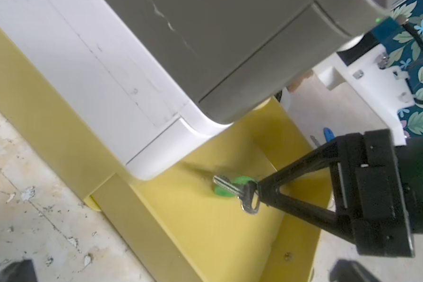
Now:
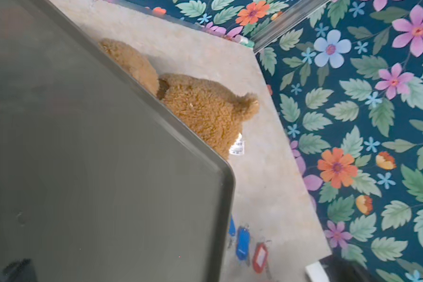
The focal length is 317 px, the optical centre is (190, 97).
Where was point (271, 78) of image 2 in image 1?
hidden
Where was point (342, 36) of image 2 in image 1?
out of view
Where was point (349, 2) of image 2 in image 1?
out of view
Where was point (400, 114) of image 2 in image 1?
out of view
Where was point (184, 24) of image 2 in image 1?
out of view
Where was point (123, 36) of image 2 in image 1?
out of view
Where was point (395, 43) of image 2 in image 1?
out of view
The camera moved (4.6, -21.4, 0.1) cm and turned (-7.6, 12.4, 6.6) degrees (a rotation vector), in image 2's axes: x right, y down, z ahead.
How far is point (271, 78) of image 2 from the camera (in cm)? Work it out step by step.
Same point in image 1: hidden, so can't triangulate
Depth ≈ 88.3 cm
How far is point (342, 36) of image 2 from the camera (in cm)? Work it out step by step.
Same point in image 1: out of view, so can't triangulate
Depth ≈ 76.3 cm
